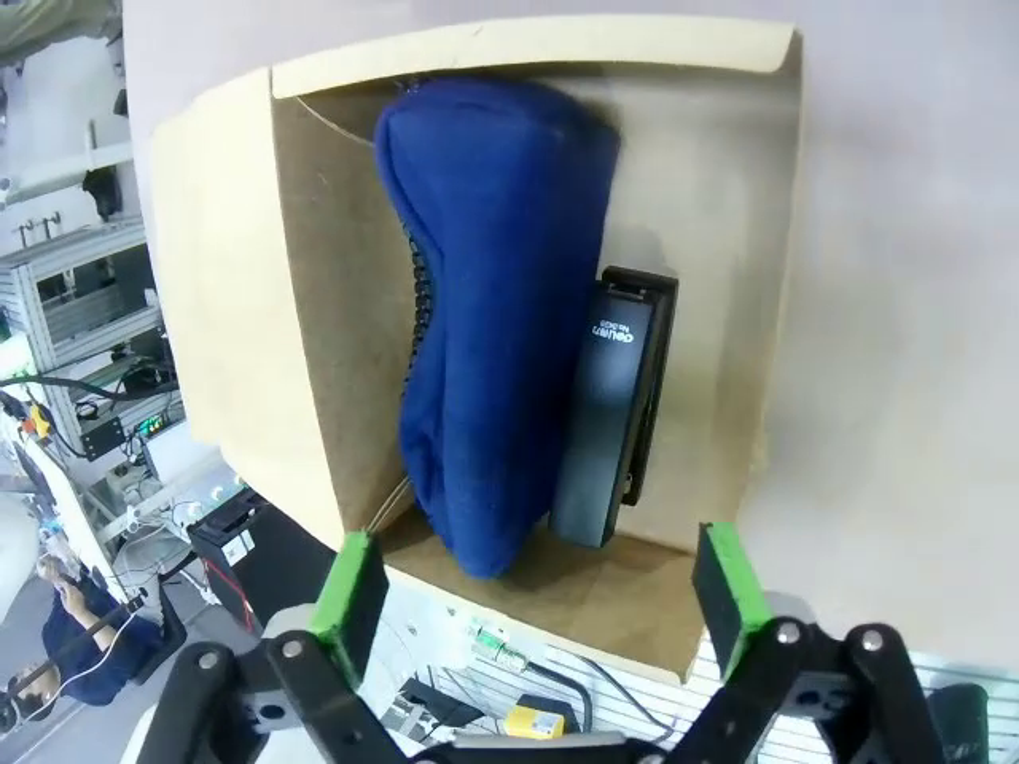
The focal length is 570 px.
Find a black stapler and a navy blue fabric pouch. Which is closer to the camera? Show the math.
Black stapler: pixel (613, 406), depth ≈ 20.8 cm
Navy blue fabric pouch: pixel (495, 287), depth ≈ 17.7 cm
Depths: 17.7 < 20.8
Answer: navy blue fabric pouch
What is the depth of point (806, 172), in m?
0.188
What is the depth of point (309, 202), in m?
0.219
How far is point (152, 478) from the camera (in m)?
1.788
